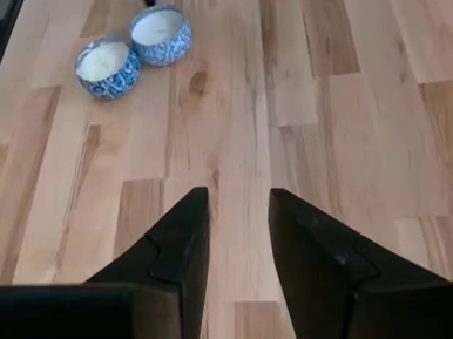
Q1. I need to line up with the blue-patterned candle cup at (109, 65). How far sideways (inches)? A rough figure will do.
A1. It comes to 4 in left.

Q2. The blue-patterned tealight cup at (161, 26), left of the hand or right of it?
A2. The answer is left.

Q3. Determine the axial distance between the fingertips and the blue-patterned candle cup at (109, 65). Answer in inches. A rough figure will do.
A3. About 11 in along the axis.

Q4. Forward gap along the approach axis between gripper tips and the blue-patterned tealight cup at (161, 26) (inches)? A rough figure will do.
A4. Roughly 12 in.

